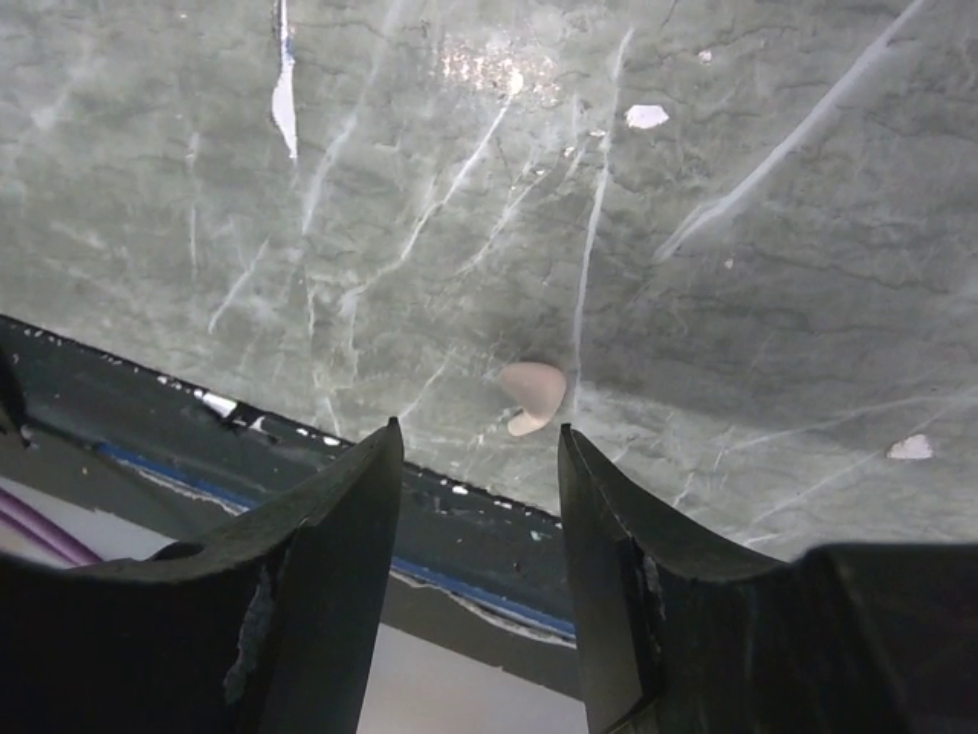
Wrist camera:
To be level with the beige earbud, the gripper must still advance 2.4 centimetres.
The sideways correction needed to align the end effector with the beige earbud is 1.6 centimetres to the right.
